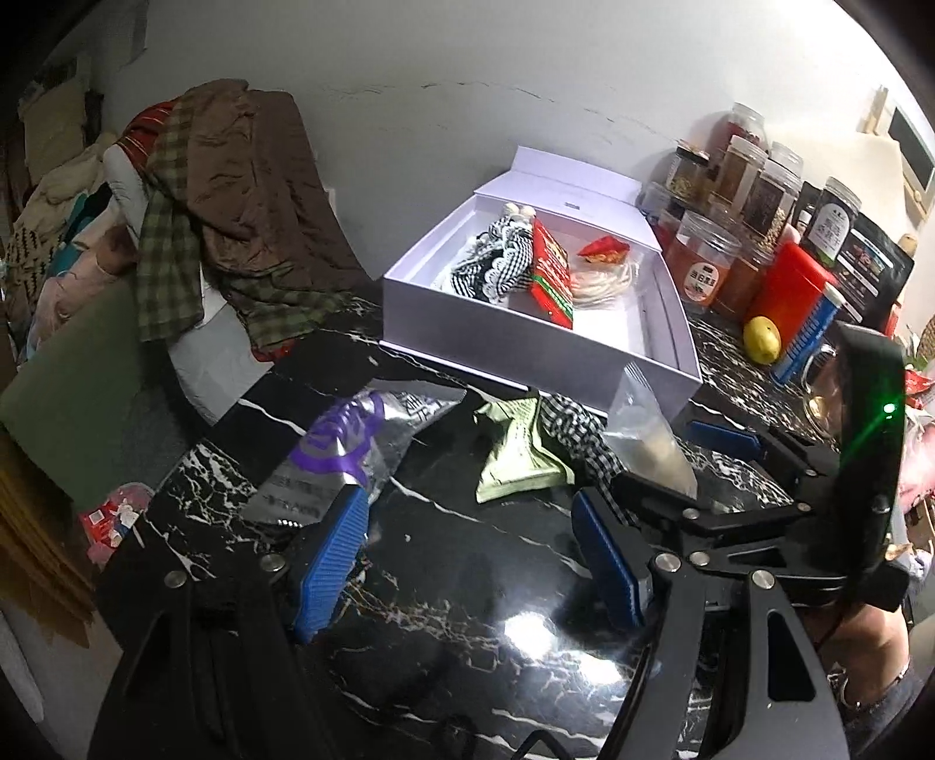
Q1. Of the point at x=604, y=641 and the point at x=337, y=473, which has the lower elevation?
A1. It's the point at x=604, y=641.

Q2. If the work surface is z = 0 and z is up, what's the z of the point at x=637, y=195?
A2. It's 74 millimeters up.

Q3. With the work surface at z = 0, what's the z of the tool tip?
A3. I'd estimate 58 millimeters.

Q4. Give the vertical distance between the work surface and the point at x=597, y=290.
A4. It's 27 millimeters up.

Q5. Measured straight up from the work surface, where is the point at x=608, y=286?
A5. It's 32 millimeters up.

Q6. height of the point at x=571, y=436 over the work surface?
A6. Its height is 23 millimeters.

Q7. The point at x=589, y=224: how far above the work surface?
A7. It's 60 millimeters up.

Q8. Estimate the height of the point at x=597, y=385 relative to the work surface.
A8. Its height is 25 millimeters.

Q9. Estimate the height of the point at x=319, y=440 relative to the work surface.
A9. It's 51 millimeters up.

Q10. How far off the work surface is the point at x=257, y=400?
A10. Its height is 0 millimeters.

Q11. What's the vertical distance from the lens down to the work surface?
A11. It's 178 millimeters up.

